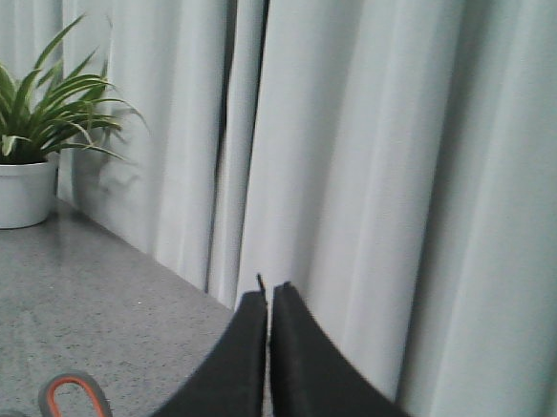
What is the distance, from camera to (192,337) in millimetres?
622

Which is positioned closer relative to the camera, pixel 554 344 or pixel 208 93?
pixel 554 344

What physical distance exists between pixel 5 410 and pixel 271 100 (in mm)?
442

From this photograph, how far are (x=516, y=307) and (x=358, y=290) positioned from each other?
0.509 feet

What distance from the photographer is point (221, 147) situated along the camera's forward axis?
2.318ft

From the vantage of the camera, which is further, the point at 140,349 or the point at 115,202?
the point at 115,202

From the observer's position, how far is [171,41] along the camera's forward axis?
753 mm

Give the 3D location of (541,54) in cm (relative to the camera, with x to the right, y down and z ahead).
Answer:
(21.0, -12.3, 37.7)

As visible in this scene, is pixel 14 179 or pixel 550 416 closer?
pixel 550 416

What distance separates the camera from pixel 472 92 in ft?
1.50

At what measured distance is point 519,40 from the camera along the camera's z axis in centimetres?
39.0

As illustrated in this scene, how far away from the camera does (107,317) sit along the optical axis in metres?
0.64

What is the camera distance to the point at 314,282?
0.63m

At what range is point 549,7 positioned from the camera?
371 millimetres

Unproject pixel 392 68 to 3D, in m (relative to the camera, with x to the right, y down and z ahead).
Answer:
(0.112, -0.139, 0.463)

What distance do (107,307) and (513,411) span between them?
20.16 inches

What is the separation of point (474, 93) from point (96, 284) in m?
0.59

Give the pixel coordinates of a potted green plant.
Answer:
[15,157]
